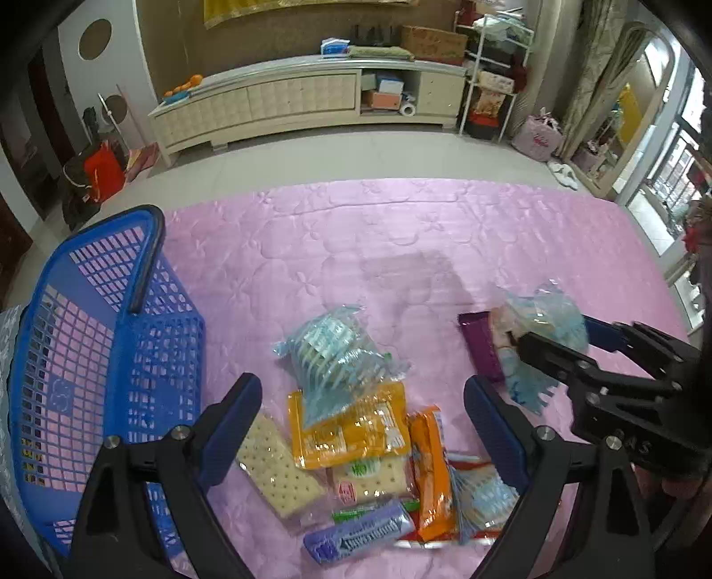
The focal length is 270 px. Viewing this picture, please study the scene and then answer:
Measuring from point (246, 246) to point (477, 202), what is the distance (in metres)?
0.31

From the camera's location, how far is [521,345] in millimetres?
135

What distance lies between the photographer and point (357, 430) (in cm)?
18.2

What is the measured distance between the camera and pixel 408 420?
0.628 ft

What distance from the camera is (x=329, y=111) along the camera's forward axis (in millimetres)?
1161

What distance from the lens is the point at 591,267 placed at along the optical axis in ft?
0.98

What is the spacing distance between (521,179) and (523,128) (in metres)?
0.42

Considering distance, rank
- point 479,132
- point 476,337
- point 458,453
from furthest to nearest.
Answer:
point 479,132
point 476,337
point 458,453

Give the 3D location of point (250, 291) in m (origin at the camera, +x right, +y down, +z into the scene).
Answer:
(-0.111, -0.008, 0.261)

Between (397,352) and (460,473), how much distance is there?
4.61 inches

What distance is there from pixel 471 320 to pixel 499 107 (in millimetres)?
1600

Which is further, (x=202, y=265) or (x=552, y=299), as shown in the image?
(x=202, y=265)

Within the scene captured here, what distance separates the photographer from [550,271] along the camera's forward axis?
0.29m

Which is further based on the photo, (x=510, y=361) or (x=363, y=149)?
(x=363, y=149)

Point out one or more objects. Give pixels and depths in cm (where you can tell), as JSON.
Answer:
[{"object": "long cabinet", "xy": [307, 103], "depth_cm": 109.5}, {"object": "blue mesh basket", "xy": [89, 356]}, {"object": "blue-striped clear bag", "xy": [334, 356]}, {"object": "orange pack", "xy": [347, 428], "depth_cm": 18.2}, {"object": "purple pack", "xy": [479, 348], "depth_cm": 23.2}, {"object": "pink quilt", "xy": [356, 232], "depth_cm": 30.3}]

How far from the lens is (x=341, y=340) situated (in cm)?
19.3

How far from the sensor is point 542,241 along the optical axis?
31.3cm

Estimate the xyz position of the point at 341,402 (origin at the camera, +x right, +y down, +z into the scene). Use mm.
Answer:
(-13, 73, 182)
